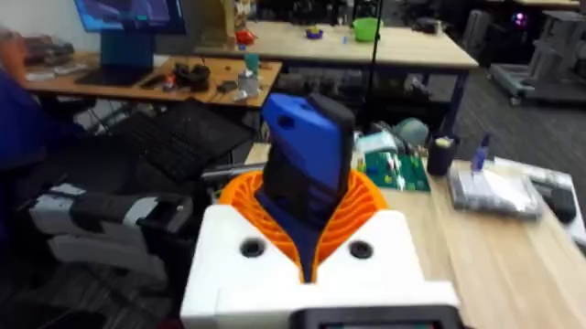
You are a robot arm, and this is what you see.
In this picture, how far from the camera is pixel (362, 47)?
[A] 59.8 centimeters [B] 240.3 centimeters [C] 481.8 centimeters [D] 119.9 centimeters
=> [B]
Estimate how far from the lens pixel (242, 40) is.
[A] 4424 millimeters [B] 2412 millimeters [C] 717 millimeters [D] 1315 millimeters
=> [B]
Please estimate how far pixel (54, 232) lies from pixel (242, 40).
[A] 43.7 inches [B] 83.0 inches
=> [B]
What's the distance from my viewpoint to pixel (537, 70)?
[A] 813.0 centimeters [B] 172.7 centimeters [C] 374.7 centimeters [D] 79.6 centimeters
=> [C]
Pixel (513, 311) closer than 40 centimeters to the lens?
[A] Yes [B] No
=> [B]
